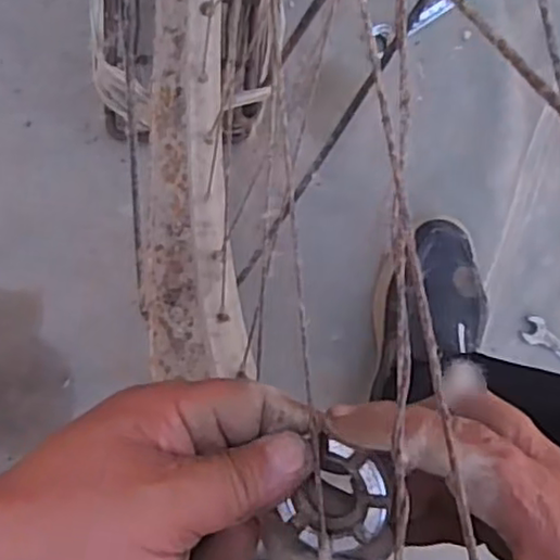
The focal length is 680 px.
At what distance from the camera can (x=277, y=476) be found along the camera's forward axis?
235mm

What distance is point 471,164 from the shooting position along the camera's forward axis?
0.705 metres

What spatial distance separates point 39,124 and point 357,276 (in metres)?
0.333

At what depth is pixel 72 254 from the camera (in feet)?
2.047

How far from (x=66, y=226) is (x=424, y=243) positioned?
0.334 meters

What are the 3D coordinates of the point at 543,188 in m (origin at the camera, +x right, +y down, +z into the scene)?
(0.261, -0.093, 0.731)

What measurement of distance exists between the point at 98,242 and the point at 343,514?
17.50 inches

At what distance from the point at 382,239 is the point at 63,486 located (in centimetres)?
51.6

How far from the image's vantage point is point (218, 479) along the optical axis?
0.223 m

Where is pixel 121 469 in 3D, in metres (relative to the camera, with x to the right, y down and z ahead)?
(-0.049, 0.059, 0.208)

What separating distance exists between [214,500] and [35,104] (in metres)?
0.494

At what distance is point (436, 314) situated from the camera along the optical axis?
649 mm

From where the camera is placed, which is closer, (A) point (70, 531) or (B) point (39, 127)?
(A) point (70, 531)

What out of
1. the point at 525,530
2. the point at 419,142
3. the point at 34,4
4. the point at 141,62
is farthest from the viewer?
the point at 419,142

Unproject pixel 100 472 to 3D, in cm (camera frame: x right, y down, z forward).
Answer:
(-5.5, 5.9, 20.5)

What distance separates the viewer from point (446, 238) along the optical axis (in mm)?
667

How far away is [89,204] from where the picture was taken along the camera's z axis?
626 millimetres

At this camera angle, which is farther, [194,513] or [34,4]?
[34,4]

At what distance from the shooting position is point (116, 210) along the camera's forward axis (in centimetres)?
63.3

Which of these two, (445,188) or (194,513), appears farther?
(445,188)

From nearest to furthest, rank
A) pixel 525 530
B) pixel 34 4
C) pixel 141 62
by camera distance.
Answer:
pixel 525 530, pixel 141 62, pixel 34 4

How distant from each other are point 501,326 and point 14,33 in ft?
1.804

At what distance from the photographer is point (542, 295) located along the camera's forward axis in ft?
2.406
